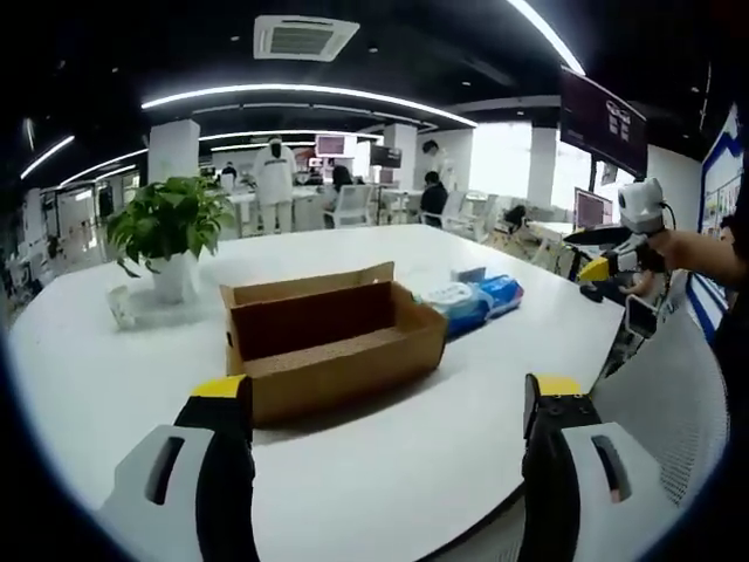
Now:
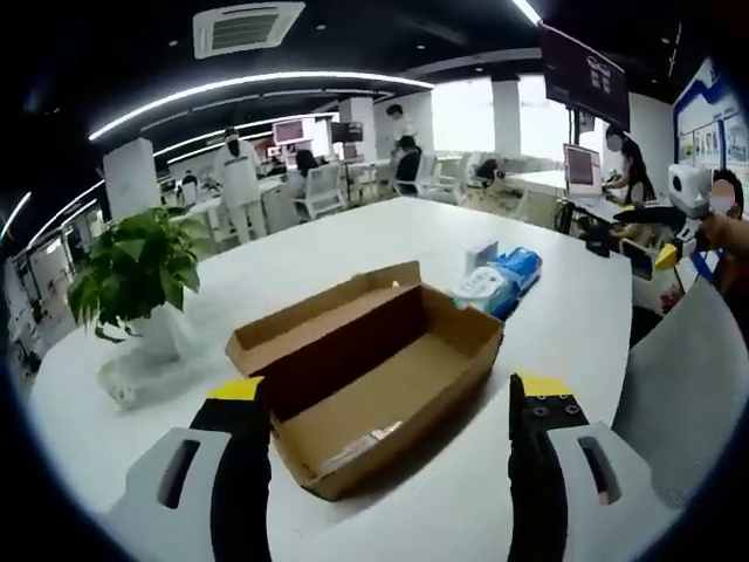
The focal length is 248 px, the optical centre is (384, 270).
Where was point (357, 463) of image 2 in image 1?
[279, 382]
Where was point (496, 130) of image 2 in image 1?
[531, 177]
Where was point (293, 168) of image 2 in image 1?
[328, 181]
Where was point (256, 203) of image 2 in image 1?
[287, 205]
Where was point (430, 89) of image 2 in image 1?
[472, 127]
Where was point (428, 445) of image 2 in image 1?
[355, 410]
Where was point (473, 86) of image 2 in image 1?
[514, 129]
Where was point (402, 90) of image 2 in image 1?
[445, 124]
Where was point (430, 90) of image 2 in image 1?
[472, 128]
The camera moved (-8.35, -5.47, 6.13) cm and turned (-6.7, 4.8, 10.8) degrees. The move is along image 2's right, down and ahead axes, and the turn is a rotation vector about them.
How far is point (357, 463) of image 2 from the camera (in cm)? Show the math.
Same point in image 1: (279, 382)
Lens distortion: too large to triangulate
Depth by eye ≈ 16.4 cm
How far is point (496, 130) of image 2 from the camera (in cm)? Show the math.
Same point in image 1: (531, 177)
Lens distortion: too large to triangulate
Depth by eye ≈ 429.4 cm
